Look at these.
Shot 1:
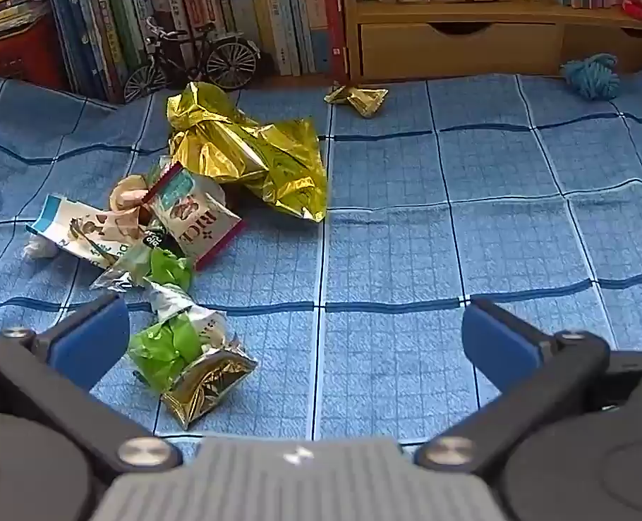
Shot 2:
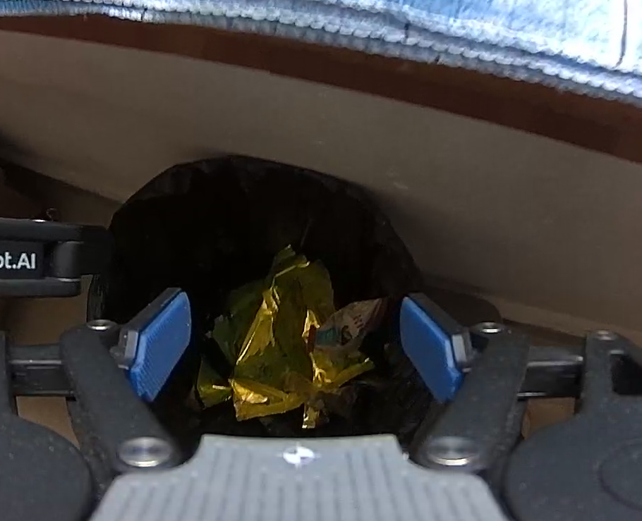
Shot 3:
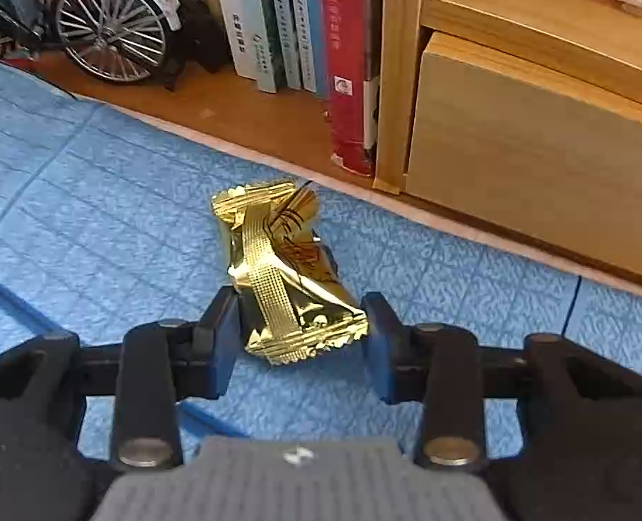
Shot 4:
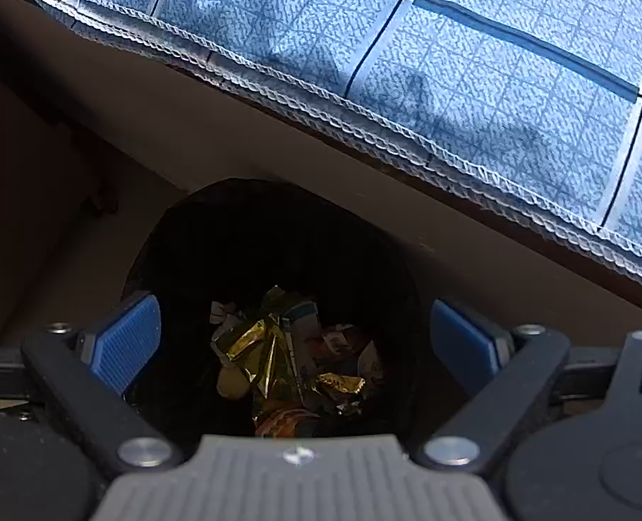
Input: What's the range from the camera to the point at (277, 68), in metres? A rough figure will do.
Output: 0.20 m
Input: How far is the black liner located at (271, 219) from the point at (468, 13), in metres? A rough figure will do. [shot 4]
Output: 0.35 m
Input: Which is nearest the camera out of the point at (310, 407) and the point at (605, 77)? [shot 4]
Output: the point at (605, 77)
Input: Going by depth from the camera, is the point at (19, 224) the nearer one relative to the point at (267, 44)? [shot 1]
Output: yes
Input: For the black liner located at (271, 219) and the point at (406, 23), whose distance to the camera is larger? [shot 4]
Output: the black liner located at (271, 219)
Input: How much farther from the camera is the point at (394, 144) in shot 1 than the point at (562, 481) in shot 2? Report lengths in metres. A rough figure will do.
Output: 0.46 m
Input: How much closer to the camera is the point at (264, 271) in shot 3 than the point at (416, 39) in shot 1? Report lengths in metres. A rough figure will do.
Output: 0.41 m
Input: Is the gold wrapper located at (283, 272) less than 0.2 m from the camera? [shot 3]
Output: yes
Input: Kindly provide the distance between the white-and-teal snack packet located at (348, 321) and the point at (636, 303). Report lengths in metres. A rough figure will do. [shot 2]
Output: 0.30 m
